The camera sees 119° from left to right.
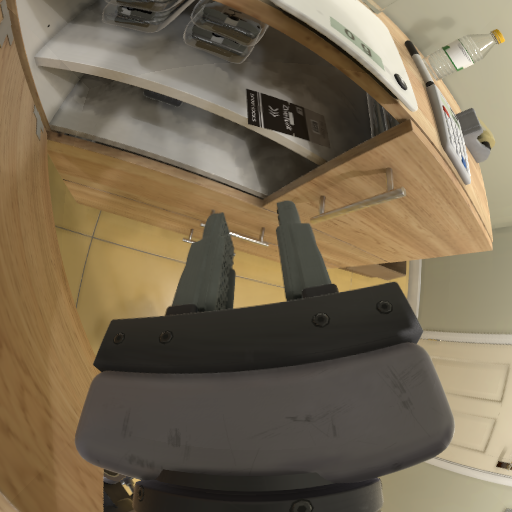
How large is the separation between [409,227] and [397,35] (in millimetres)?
399

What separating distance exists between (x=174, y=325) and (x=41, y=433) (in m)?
0.146

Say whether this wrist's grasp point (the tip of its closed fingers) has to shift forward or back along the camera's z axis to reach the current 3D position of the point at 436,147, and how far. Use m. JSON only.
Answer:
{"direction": "forward", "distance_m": 0.069}

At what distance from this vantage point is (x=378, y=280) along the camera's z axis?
1380 mm

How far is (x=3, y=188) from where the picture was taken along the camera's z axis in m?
0.130

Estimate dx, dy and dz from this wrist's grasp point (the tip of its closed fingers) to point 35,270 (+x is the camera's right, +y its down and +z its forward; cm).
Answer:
(-22.5, 3.3, 3.0)

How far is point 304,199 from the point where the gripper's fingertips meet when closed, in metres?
0.274

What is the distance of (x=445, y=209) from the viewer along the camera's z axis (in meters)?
0.309

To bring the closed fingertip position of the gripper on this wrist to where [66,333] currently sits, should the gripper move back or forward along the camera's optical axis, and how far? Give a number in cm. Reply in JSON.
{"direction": "forward", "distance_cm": 6.6}

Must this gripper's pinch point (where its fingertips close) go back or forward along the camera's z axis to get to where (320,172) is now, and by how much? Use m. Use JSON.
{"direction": "forward", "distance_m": 0.170}

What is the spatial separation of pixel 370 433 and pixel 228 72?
0.375 m

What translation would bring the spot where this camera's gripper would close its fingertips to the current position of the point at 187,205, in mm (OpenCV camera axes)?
(-150, -93, 373)

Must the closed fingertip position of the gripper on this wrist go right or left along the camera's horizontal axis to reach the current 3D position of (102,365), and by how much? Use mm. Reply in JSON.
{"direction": "left", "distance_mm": 45}

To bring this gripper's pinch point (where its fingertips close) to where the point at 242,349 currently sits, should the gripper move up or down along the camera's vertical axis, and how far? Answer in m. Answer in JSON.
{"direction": "down", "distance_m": 0.041}

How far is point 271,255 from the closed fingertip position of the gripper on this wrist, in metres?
0.704

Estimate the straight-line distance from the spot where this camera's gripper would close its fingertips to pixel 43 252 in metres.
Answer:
0.261

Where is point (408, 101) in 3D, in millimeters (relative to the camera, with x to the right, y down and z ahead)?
(131, -133, 155)

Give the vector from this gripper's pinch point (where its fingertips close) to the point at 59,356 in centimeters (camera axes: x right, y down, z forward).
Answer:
(-19.1, 11.7, 2.1)

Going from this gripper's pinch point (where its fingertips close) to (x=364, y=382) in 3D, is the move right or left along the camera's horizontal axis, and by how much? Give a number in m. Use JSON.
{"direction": "right", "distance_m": 0.024}

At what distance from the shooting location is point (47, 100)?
234 millimetres
